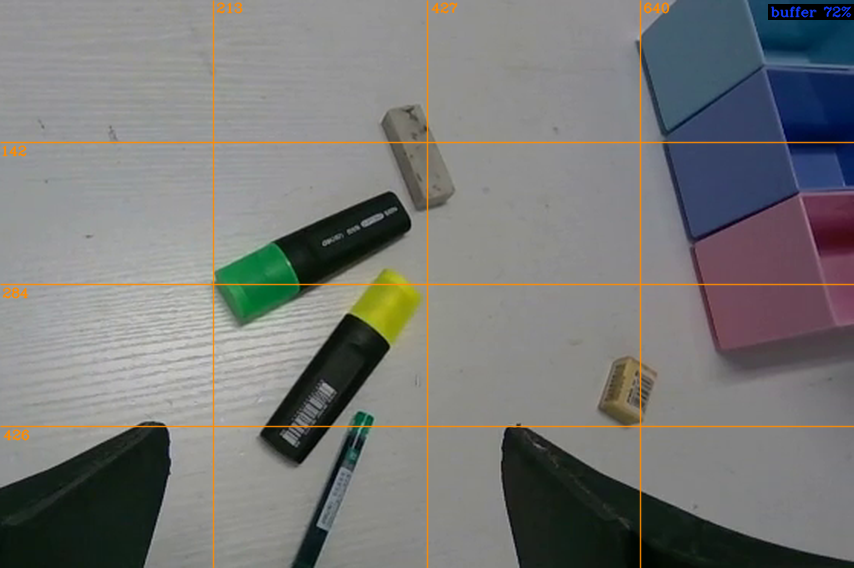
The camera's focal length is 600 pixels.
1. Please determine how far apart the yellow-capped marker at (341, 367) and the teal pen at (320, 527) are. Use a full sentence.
As the crow flies, the yellow-capped marker at (341, 367) to the teal pen at (320, 527) is 7.5 centimetres.
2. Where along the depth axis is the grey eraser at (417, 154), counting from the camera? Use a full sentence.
The depth of the grey eraser at (417, 154) is 32.1 centimetres.
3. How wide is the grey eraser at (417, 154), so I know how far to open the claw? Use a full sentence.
The grey eraser at (417, 154) has a width of 2.4 centimetres.
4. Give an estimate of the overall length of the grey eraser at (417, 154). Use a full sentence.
In the real world, the longest dimension of the grey eraser at (417, 154) is about 5.8 centimetres.
